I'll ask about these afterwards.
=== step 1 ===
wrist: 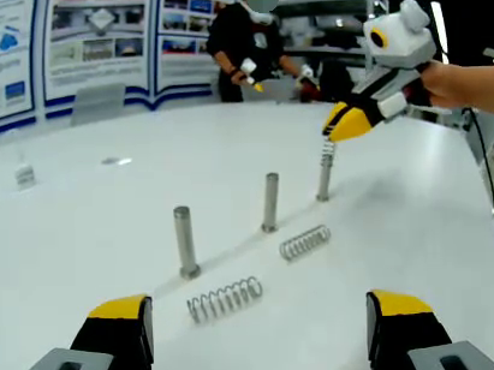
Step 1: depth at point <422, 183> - 0.369 meters
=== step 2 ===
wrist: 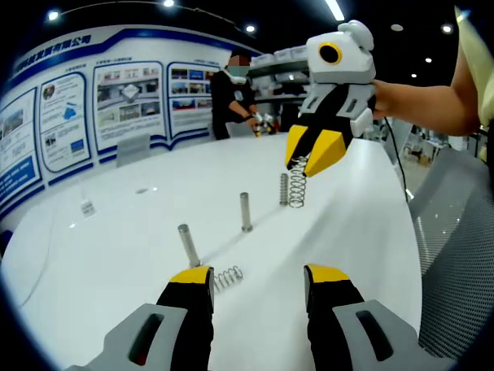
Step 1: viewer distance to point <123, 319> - 0.080 meters
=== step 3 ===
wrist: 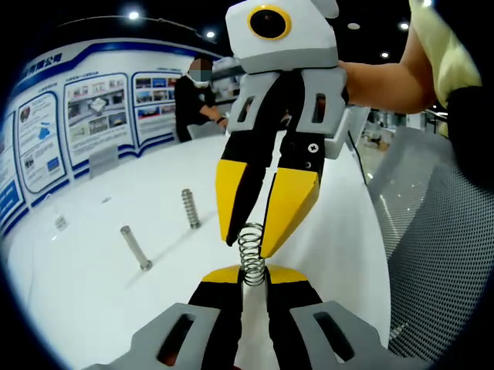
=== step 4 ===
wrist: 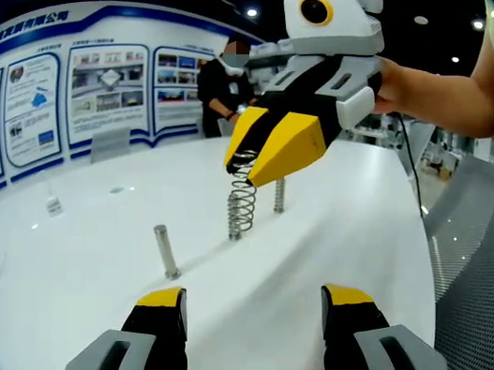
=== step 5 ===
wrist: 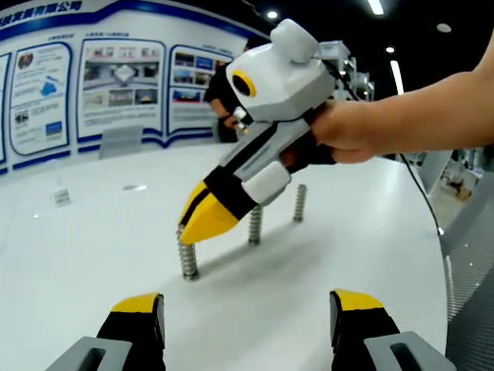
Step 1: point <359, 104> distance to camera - 0.276 meters
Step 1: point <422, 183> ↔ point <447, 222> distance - 0.137 meters
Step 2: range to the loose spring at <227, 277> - 0.171 meters
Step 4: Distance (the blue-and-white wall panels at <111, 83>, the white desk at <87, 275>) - 2.184 meters
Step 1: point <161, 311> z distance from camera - 0.156 meters
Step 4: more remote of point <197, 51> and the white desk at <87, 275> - point <197, 51>
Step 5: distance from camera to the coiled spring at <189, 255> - 0.181 meters
